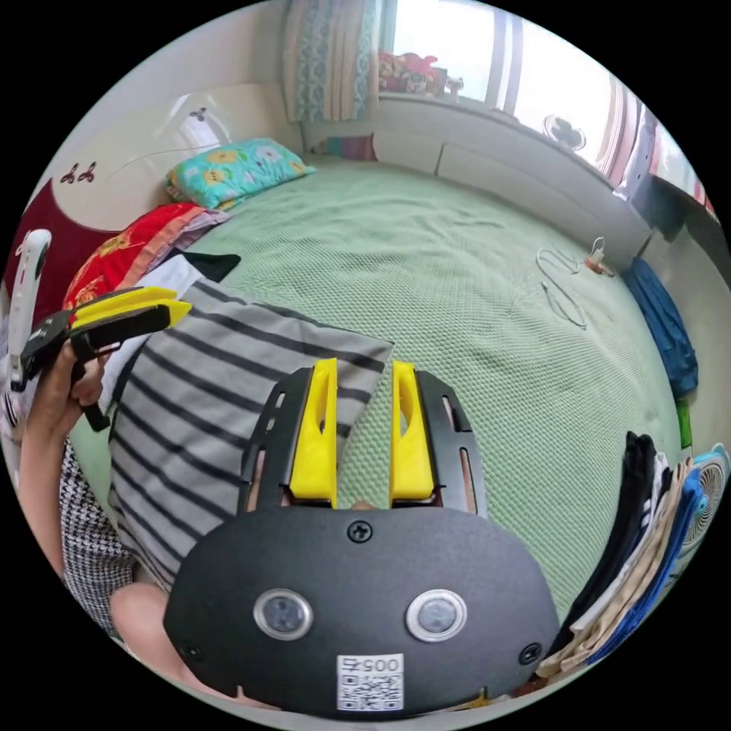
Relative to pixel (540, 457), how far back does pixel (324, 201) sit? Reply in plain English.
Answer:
Relative to pixel (540, 457), pixel (324, 201) is further back by 27.5cm.
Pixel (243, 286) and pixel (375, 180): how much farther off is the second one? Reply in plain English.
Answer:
Along the optical axis, pixel (375, 180) is offset behind pixel (243, 286) by 29.8cm.
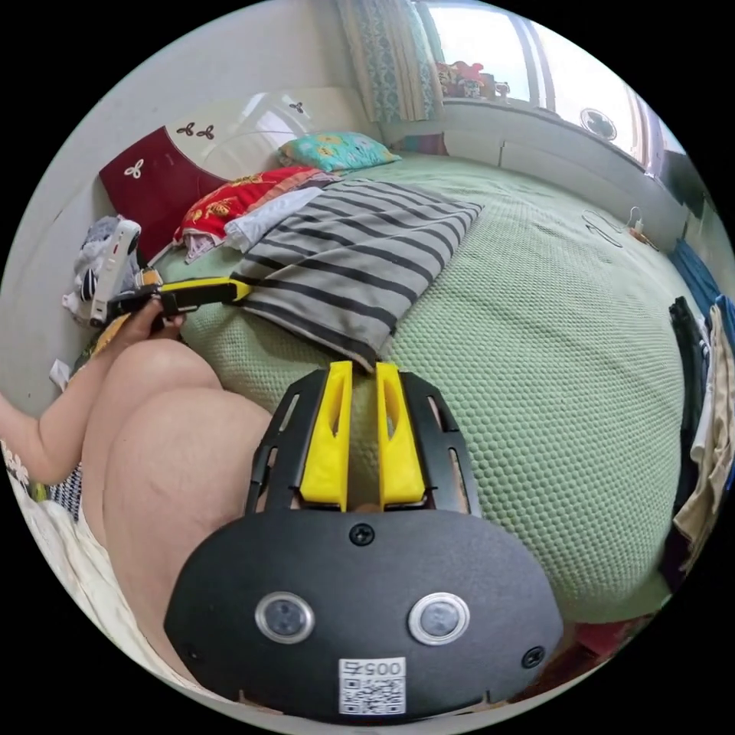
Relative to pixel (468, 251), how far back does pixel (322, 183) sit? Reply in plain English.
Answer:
Relative to pixel (468, 251), pixel (322, 183) is further back by 30.6cm.
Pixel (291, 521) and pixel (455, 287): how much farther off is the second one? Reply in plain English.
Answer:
Along the optical axis, pixel (455, 287) is offset behind pixel (291, 521) by 16.2cm.
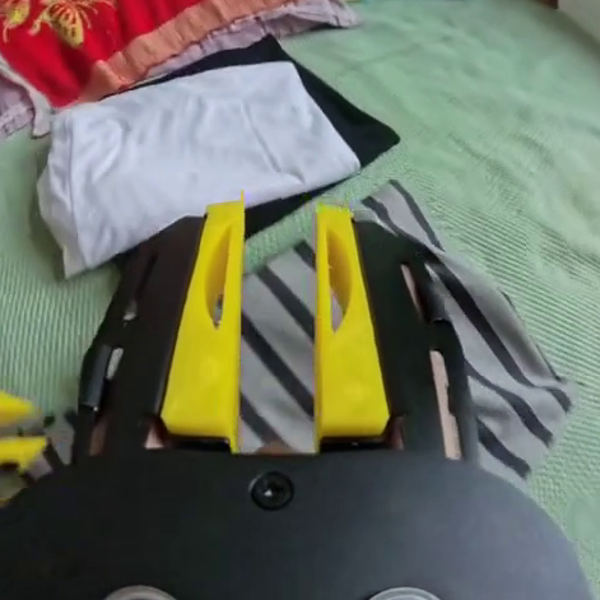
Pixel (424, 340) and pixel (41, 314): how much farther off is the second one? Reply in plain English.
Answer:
Along the optical axis, pixel (41, 314) is offset behind pixel (424, 340) by 17.4cm.
